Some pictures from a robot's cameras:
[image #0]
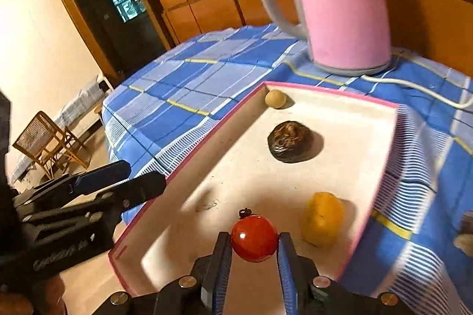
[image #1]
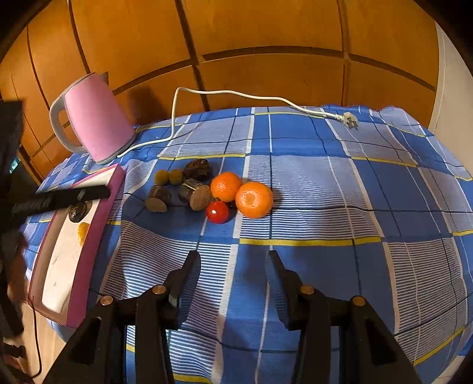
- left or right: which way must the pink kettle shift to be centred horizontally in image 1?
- Right.
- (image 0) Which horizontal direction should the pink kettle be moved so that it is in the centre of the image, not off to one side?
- Left.
